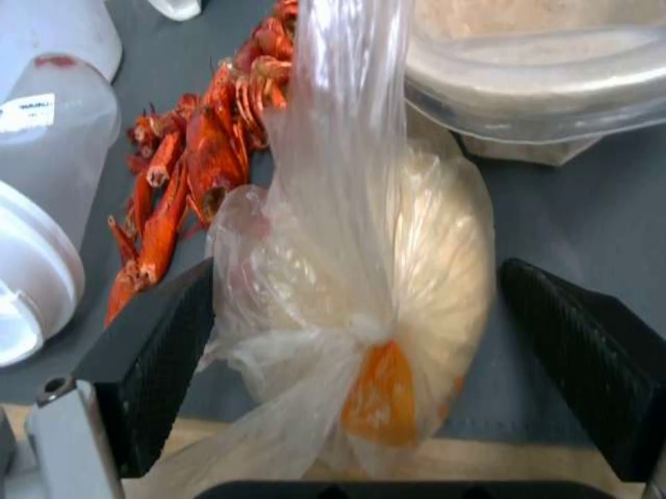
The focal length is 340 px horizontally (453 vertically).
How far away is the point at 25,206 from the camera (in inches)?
5.40

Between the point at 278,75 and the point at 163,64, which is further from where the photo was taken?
the point at 163,64

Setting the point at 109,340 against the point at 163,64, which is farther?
the point at 163,64

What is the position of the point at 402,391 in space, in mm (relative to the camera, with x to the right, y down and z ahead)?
(20, 31, 100)

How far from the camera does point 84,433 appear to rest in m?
0.062

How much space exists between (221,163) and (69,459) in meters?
0.123

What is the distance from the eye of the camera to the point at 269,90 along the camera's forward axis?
0.176m

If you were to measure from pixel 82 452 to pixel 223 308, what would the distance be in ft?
0.189

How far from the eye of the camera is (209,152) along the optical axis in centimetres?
16.7

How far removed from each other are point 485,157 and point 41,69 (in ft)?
0.880

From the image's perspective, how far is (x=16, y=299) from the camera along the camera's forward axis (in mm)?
143

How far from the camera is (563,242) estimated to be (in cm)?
12.0

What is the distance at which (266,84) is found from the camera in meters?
0.179

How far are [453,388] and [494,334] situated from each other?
22mm

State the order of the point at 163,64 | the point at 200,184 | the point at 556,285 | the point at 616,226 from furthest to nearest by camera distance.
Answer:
the point at 163,64 → the point at 200,184 → the point at 616,226 → the point at 556,285

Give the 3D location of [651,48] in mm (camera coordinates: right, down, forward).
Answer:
(59, -28, 63)

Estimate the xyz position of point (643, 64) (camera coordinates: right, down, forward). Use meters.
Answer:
(0.057, -0.026, 0.061)

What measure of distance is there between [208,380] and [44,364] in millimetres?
106

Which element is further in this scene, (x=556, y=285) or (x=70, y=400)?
(x=556, y=285)

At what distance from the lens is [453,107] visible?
0.265 ft

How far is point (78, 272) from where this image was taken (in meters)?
0.158

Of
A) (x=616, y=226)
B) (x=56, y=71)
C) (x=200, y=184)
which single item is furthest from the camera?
(x=56, y=71)

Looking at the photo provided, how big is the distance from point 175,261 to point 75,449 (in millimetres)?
125
